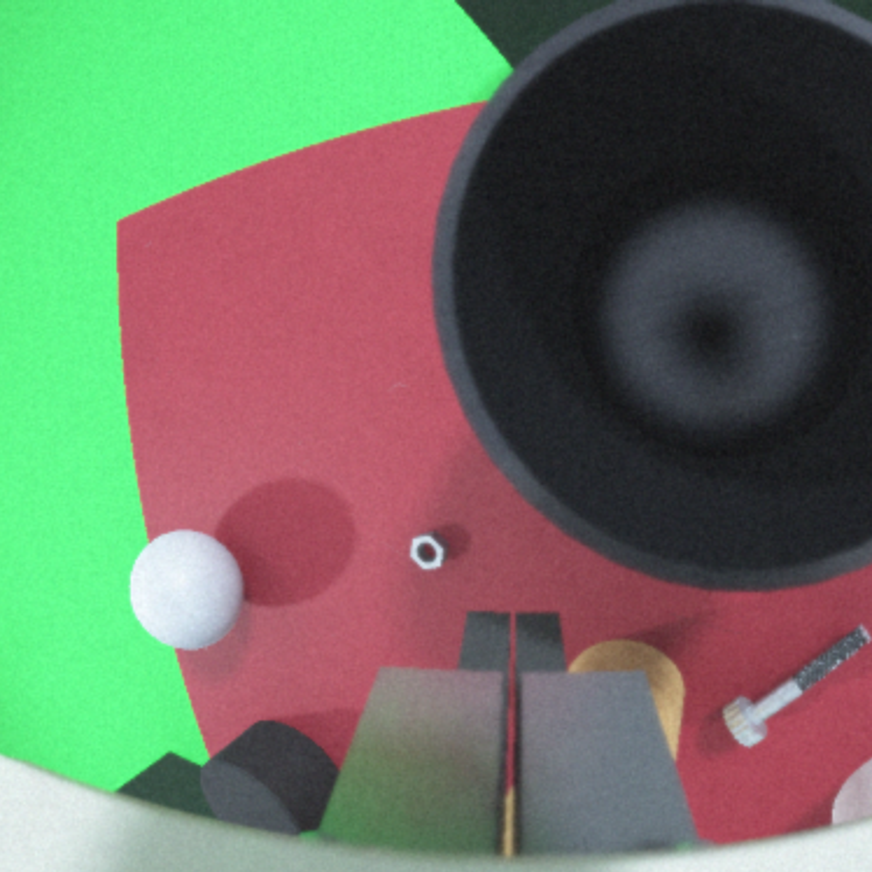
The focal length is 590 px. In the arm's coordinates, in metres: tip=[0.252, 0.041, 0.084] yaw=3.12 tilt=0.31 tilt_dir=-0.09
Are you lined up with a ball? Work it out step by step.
Ball: at (187, 588)
Spot straight below the gripper: (563, 564)
Error right in the image ≈ -0.114 m
Error up in the image ≈ -0.015 m
Image right, in the arm's axes = (cos(yaw), sin(yaw)) = (cos(3.12), sin(3.12)) = (-1.000, 0.022)
Image up, in the arm's axes = (-sin(yaw), cos(yaw)) = (-0.022, -1.000)
Move = error right × image right + error up × image up = -0.114 × (-1.000, 0.022) + (-0.015) × (-0.022, -1.000) = (0.114, 0.012) m
Goal = tip + move = (0.252, 0.041) + (0.114, 0.012) = (0.366, 0.053) m
Length of the move = √(0.114² + 0.012²) = 0.115 m
Lined up (within 0.02 m)? 0.115 ≥ 0.02, so no
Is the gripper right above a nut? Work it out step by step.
Nut: at (423, 556)
Spot straight below the gripper: (563, 564)
Error right in the image ≈ -0.042 m
Error up in the image ≈ -0.002 m
Image right, in the arm's axes = (cos(yaw), sin(yaw)) = (cos(3.12), sin(3.12)) = (-1.000, 0.022)
Image up, in the arm's axes = (-sin(yaw), cos(yaw)) = (-0.022, -1.000)
Move = error right × image right + error up × image up = -0.042 × (-1.000, 0.022) + (-0.002) × (-0.022, -1.000) = (0.042, 0.001) m
Goal = tip + move = (0.252, 0.041) + (0.042, 0.001) = (0.294, 0.042) m
Length of the move = √(0.042² + 0.001²) = 0.042 m
Lined up (within 0.02 m)? 0.042 ≥ 0.02, so no
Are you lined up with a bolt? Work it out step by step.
Bolt: at (754, 716)
Spot straight below the gripper: (563, 564)
Error right in the image ≈ 0.059 m
Error up in the image ≈ -0.036 m
Image right, in the arm's axes = (cos(yaw), sin(yaw)) = (cos(3.12), sin(3.12)) = (-1.000, 0.022)
Image up, in the arm's axes = (-sin(yaw), cos(yaw)) = (-0.022, -1.000)
Move = error right × image right + error up × image up = 0.059 × (-1.000, 0.022) + (-0.036) × (-0.022, -1.000) = (-0.058, 0.037) m
Goal = tip + move = (0.252, 0.041) + (-0.058, 0.037) = (0.194, 0.078) m
Length of the move = √((-0.058)² + 0.037²) = 0.069 m
Lined up (within 0.02 m)? 0.069 ≥ 0.02, so no
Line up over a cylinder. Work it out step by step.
Cylinder: at (271, 779)
Spot straight below the gripper: (563, 564)
Error right in the image ≈ -0.097 m
Error up in the image ≈ -0.094 m
Image right, in the arm's axes = (cos(yaw), sin(yaw)) = (cos(3.12), sin(3.12)) = (-1.000, 0.022)
Image up, in the arm's axes = (-sin(yaw), cos(yaw)) = (-0.022, -1.000)
Move = error right × image right + error up × image up = -0.097 × (-1.000, 0.022) + (-0.094) × (-0.022, -1.000) = (0.099, 0.092) m
Goal = tip + move = (0.252, 0.041) + (0.099, 0.092) = (0.351, 0.133) m
Length of the move = √(0.099² + 0.092²) = 0.135 m
Lined up already (within 0.02 m)? 0.135 ≥ 0.02, so no
